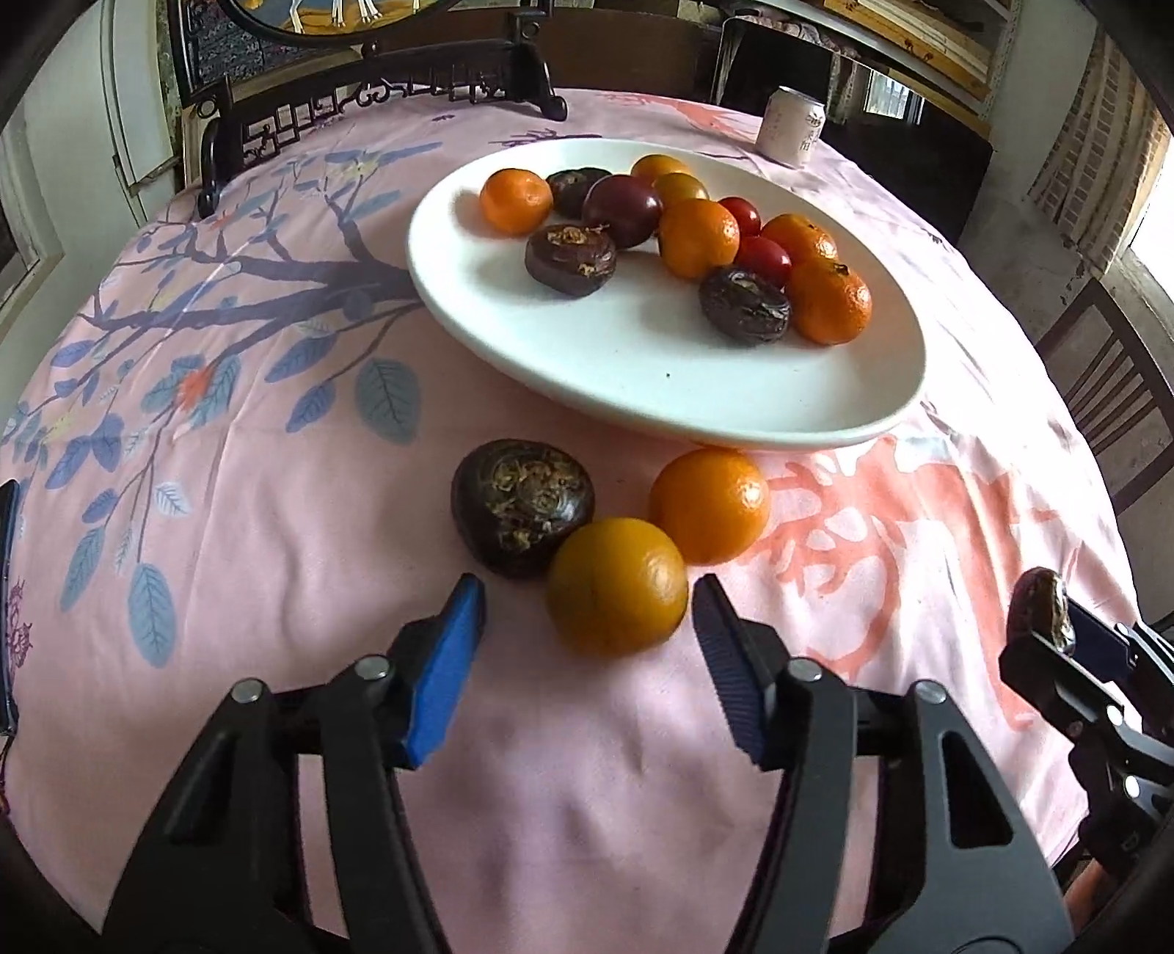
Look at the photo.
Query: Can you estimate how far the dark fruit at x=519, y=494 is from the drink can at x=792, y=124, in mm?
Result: Around 483 mm.
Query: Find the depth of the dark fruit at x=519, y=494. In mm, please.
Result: Around 119 mm.
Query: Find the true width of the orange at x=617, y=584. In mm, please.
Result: Around 34 mm.
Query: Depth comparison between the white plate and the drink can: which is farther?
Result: The drink can.
